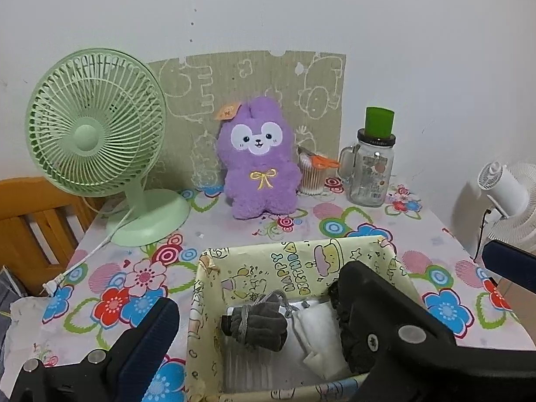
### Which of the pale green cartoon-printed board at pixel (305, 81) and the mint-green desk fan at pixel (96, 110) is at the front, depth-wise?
The mint-green desk fan.

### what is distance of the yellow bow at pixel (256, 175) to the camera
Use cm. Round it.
45 cm.

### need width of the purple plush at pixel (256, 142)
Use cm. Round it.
12 cm.

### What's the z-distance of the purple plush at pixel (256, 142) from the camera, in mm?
444 mm.

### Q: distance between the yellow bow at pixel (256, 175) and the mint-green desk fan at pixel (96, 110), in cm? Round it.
28 cm.

